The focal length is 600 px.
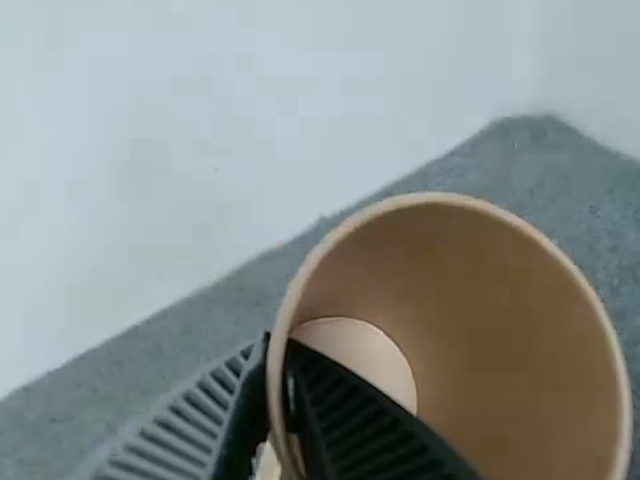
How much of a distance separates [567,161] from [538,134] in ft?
0.129

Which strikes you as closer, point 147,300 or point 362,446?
point 362,446

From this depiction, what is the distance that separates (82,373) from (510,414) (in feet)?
1.120

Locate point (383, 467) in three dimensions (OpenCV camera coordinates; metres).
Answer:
(0.009, 0.033, 0.089)

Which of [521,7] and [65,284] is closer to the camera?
[65,284]

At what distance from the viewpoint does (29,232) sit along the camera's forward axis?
0.445 metres

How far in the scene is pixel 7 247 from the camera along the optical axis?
17.37 inches

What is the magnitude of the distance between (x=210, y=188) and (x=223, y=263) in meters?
0.067

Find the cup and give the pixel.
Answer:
[479,350]

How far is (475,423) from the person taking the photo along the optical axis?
178 mm

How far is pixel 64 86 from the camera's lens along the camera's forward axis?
1.362 ft

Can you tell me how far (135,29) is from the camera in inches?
16.61

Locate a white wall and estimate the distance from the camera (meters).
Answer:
[160, 85], 0.462 meters

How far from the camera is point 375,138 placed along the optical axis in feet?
1.927

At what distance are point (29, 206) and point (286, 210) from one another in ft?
0.688

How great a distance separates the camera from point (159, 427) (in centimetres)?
9.7

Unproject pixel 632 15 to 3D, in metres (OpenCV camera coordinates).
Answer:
(0.292, -0.210, 0.572)

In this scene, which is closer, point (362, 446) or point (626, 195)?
point (362, 446)

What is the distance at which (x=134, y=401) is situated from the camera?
41.0cm
